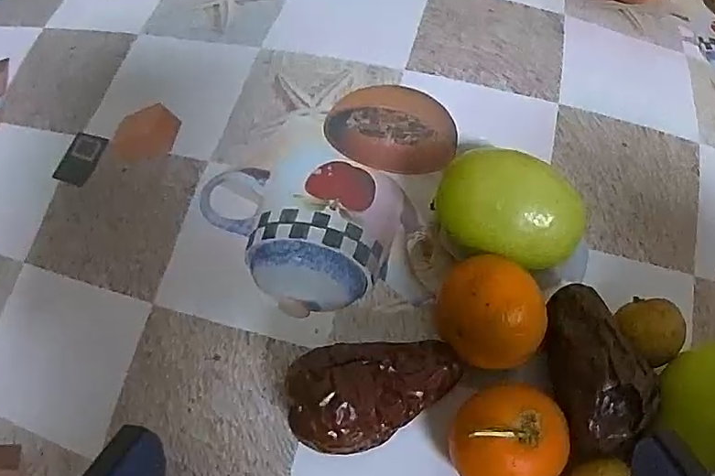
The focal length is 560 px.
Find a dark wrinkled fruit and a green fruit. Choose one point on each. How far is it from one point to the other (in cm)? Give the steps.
Dark wrinkled fruit: at (350, 395), depth ≈ 15.0 cm
Green fruit: at (503, 201), depth ≈ 17.0 cm
Gap in the image plane ≈ 7.1 cm
Depth gap = 17.0 - 15.0 = 2.0 cm
Distance = √(gap in the image plane² + depth gap²) = √(7.1² + 2.0²) = 7.4 cm
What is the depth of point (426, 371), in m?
0.162
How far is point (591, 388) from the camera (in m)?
0.148
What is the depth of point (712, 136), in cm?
21.5
